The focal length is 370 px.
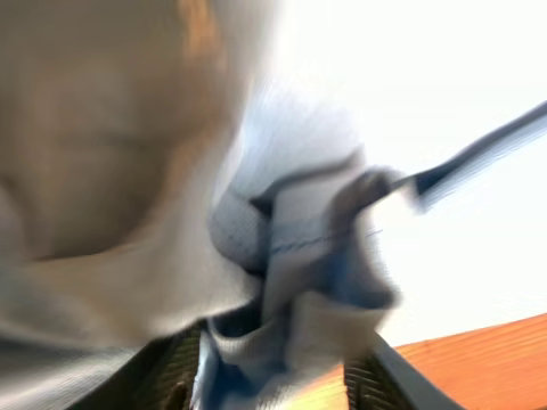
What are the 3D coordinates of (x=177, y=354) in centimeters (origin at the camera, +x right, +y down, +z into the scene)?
(-2.0, 3.1, 7.6)

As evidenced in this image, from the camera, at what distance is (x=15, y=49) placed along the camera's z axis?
0.076 m

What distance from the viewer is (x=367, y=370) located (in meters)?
0.074

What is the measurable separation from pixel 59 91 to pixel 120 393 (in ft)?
0.210

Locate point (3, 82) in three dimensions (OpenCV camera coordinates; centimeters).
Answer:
(-5.8, -2.6, 7.9)

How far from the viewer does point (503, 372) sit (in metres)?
0.230

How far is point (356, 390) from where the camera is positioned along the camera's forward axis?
0.272 feet

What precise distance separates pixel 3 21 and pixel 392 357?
3.98 inches

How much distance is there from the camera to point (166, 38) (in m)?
0.080

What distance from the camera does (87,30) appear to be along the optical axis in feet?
0.250

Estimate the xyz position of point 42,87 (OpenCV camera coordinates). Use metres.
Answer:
(-0.050, -0.026, 0.080)

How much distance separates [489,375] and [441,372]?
4.1 centimetres

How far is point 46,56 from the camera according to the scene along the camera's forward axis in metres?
0.077

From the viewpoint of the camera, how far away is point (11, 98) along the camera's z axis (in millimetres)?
80

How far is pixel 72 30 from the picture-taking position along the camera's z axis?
7.6 cm
